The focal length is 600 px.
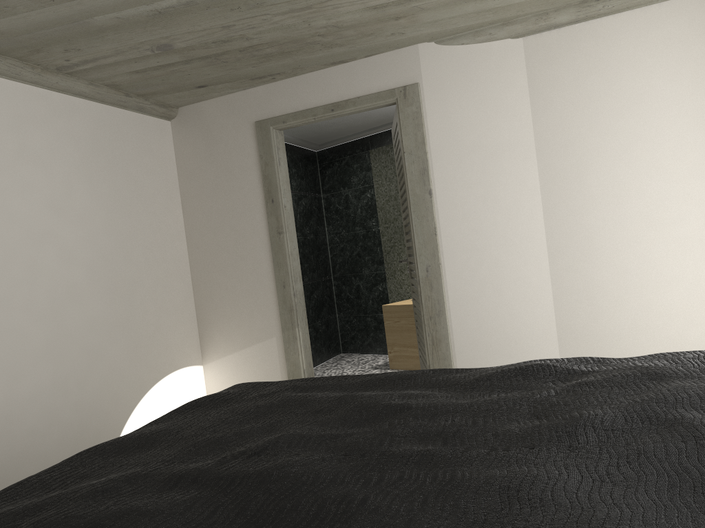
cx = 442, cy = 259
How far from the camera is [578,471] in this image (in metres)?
1.38

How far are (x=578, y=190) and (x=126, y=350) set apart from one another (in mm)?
3503

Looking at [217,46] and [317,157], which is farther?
[317,157]

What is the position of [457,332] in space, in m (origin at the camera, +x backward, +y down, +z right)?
(-4.37, 0.53, 0.11)

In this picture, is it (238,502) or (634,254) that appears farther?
(634,254)

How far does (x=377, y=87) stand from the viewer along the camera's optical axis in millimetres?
4475

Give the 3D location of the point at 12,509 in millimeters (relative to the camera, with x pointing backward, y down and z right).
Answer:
(-1515, 629, -1085)

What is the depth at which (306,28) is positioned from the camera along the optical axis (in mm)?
3788

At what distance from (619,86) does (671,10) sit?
0.54 m

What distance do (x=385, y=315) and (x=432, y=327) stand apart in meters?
2.41

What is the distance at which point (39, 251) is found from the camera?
12.7 feet

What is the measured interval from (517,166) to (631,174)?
2.53 ft

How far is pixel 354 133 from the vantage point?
7.44 meters

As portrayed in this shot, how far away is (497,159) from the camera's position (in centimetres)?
424

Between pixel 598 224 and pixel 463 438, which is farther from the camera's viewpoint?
pixel 598 224

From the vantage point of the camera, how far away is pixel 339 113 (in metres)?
4.61

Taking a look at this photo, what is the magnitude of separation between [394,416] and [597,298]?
2440 mm

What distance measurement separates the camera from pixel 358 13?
365 cm

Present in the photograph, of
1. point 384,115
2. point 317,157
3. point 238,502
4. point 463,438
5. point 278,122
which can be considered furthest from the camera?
point 317,157

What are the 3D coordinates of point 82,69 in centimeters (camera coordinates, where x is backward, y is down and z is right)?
(-403, -128, -241)

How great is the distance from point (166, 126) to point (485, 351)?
11.1 feet

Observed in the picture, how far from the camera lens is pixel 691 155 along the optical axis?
12.5 ft

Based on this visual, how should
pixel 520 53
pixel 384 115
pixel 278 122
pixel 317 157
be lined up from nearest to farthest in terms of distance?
pixel 520 53, pixel 278 122, pixel 384 115, pixel 317 157
